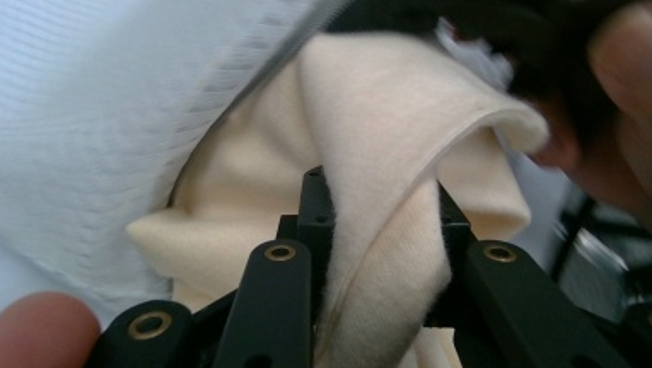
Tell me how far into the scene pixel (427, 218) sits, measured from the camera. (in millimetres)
About 80 millimeters.
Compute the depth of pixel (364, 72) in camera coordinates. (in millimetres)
About 103 millimeters.
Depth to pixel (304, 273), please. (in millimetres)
About 66 millimeters.
